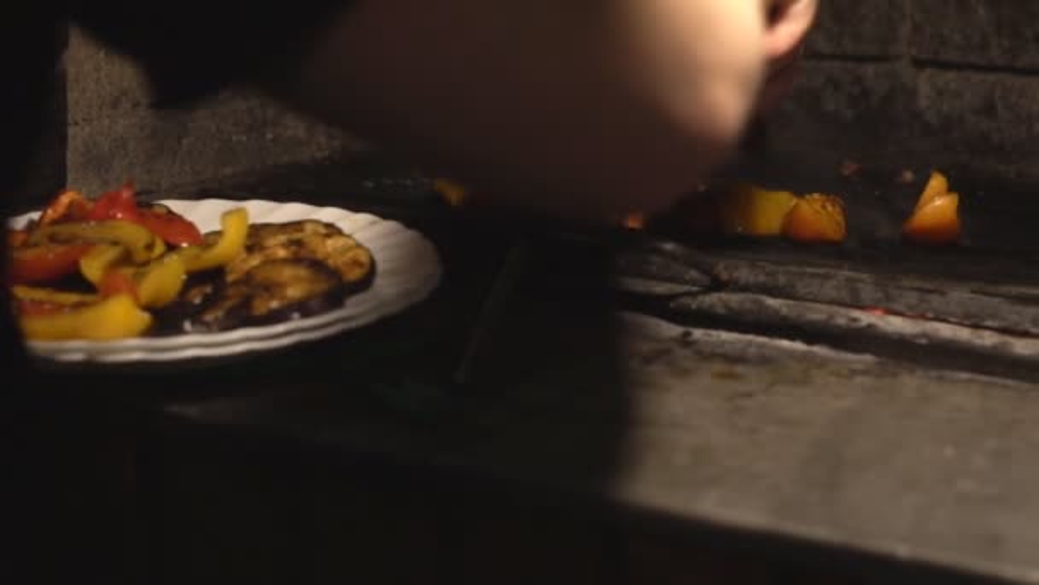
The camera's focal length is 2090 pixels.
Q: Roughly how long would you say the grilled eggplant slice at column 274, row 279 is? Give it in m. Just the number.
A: 0.13
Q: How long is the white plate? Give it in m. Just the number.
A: 0.25
